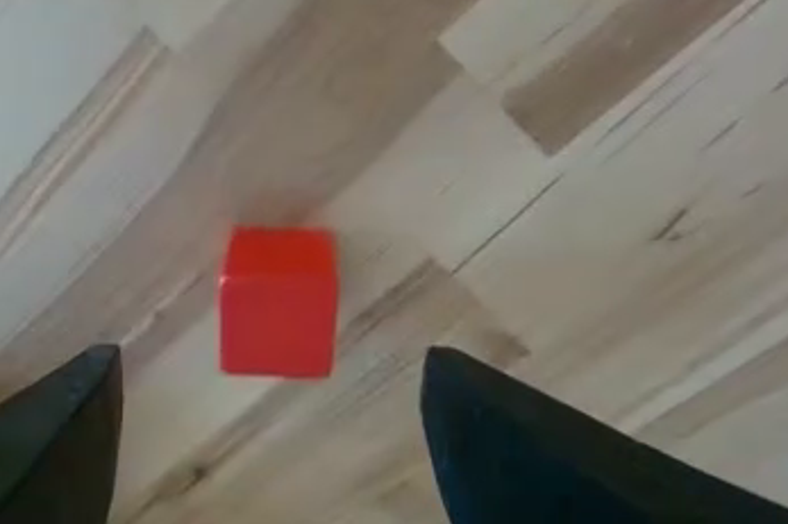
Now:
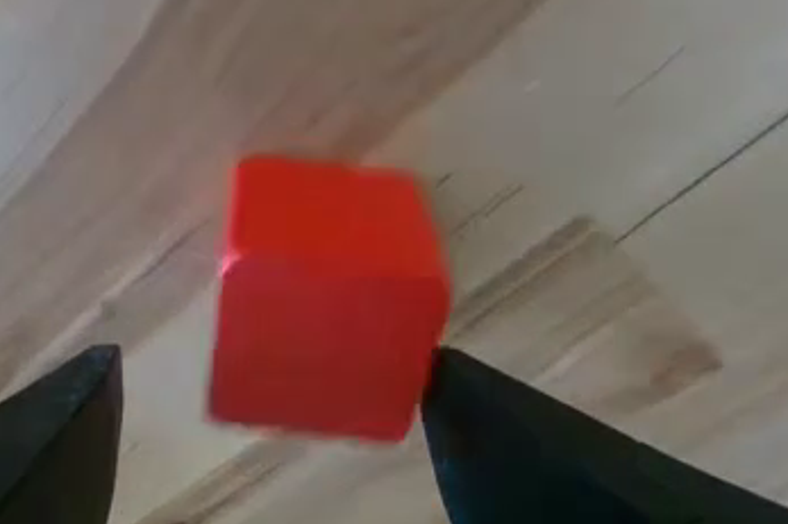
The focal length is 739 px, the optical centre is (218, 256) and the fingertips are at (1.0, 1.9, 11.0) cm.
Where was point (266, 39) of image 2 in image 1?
[246, 162]
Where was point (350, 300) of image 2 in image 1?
[291, 297]
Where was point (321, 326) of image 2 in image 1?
[278, 311]
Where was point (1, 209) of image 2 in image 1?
[95, 259]
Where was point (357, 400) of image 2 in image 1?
[302, 356]
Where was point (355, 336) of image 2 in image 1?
[296, 317]
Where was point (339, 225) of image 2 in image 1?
[285, 260]
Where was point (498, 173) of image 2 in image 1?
[378, 234]
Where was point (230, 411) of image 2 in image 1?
[232, 363]
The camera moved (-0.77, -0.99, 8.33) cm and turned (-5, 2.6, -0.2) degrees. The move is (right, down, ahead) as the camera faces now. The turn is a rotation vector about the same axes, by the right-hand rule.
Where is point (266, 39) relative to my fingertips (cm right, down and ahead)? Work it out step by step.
Match in image 1: (246, 162)
Lens distortion: small
With the camera's turn undone = (246, 162) rotated by (5, -2.6, 0.2) degrees = (213, 96)
Shift in y = 96 - 39 = 57 px
Pixels from centre = 96 - 256 = -160 px
Depth = (focal length * move down - pixels from centre * move ahead) / shift = (739 * (-0.99) - (-160) * 8.33) / 57 = (-731.61 - (-1332.8)) / 57 = 601.19 / 57 = 10.5 cm
Right of the camera = (x - centre x) * depth / focal length = (266 - 218) * 10.5 / 739 = 0.7 cm
Down from the camera = (y - centre y) * depth / focal length = (39 - 256) * 10.5 / 739 = -3.1 cm
From the fingertips = (right, down, depth) - fingertips = (0.7, -3.1, 10.5) - (1.0, 1.9, 11.0) = (-0.3, -5.0, -0.5) cm
Between the fingers? no
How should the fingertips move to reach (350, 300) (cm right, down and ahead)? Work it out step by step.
Match in image 1: (291, 297)
Lens distortion: small
With the camera's turn undone = (291, 297) rotated by (5, -2.6, 0.2) degrees = (257, 233)
Shift in x = 257 - 350 = -93 px
Pixels from centre = 257 - 218 = 39 px
Depth = (focal length * move right - pixels from centre * move ahead) / shift = (739 * (-0.77) - 39 * 8.33) / (-93) = (-569.03 - 324.87) / (-93) = -893.9 / (-93) = 9.6 cm
Right of the camera = (x - centre x) * depth / focal length = (350 - 218) * 9.6 / 739 = 1.7 cm
Down from the camera = (y - centre y) * depth / focal length = (300 - 256) * 9.6 / 739 = 0.6 cm
From the fingertips = (right, down, depth) - fingertips = (1.7, 0.6, 9.6) - (1.0, 1.9, 11.0) = (0.7, -1.3, -1.4) cm
Between the fingers? maybe
